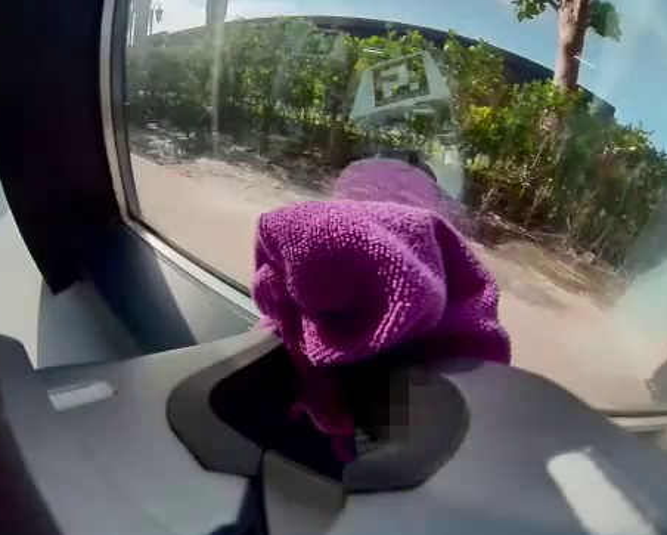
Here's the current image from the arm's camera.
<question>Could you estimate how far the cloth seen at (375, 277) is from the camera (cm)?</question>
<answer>About 7 cm.</answer>
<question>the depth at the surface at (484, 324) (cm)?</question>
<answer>Close to 8 cm.</answer>
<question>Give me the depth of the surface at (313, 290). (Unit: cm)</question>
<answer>I'd estimate 8 cm.</answer>
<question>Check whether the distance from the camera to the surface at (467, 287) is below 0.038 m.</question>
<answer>No</answer>
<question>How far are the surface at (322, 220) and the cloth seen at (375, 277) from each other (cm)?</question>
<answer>Looks like 3 cm.</answer>
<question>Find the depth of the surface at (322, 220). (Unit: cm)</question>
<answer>Maybe 8 cm.</answer>
